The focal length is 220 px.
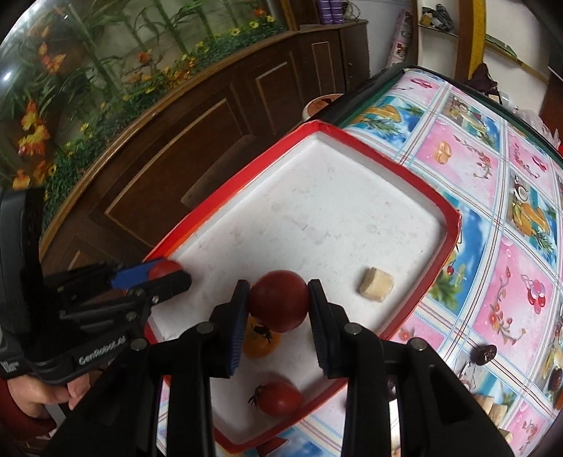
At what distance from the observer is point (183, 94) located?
0.65 meters

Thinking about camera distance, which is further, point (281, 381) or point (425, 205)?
point (425, 205)

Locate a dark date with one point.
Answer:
(486,352)

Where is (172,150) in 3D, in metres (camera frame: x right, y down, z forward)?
(-0.416, -0.300, 0.746)

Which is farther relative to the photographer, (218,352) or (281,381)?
(281,381)

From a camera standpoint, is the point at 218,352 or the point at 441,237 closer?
the point at 218,352

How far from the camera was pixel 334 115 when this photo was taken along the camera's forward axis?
298 mm

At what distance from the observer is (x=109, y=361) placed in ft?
0.23

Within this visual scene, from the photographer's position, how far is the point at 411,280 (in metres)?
0.17

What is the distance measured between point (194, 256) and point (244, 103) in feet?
2.92

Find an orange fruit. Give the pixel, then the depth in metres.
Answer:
(260, 342), 0.146 metres

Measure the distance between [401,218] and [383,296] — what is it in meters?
0.09

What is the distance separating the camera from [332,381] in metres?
0.14

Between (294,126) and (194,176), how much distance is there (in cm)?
68.9

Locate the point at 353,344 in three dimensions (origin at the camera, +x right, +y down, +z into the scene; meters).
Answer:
(0.026, 0.041, 0.068)

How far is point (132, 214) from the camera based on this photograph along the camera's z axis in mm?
725

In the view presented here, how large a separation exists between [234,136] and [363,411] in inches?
41.11

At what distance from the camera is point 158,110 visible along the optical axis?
60.4cm

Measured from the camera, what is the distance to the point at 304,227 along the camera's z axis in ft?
0.69
